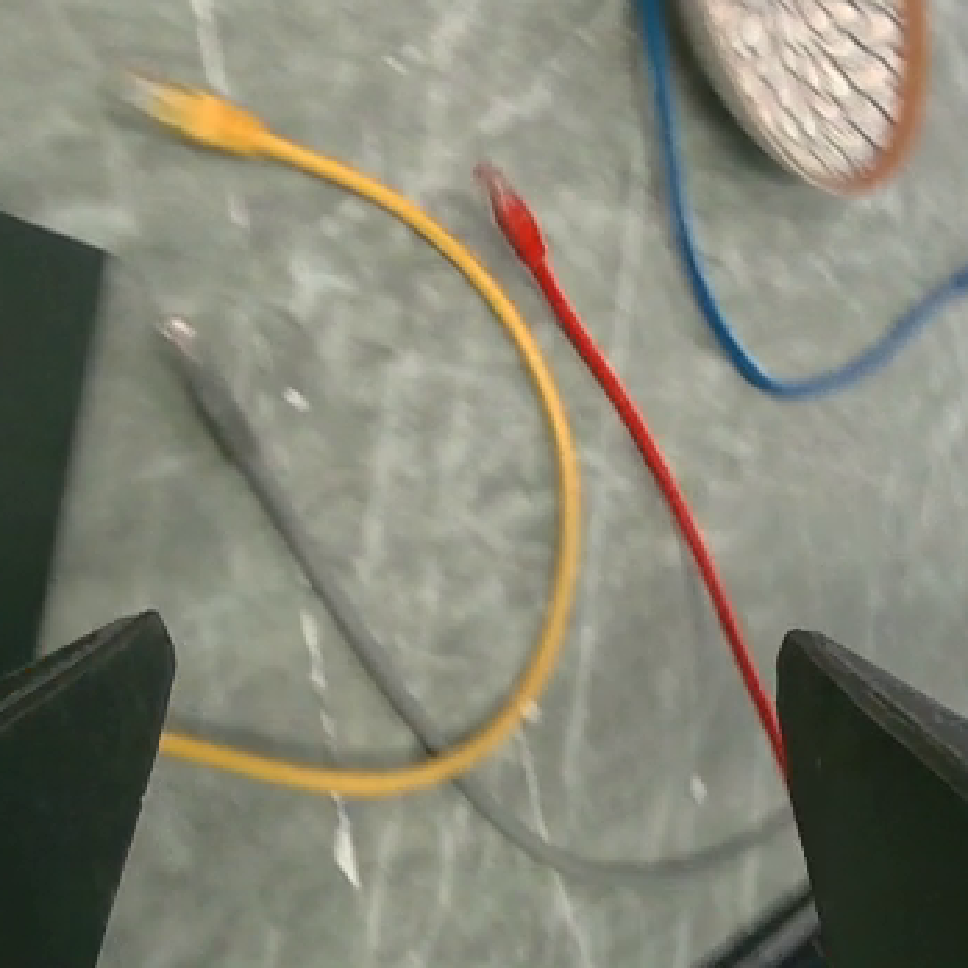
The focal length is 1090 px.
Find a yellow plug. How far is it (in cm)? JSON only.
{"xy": [196, 115], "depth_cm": 29.7}
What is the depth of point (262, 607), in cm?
31.8
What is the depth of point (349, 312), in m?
0.342
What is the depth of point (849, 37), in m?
0.541
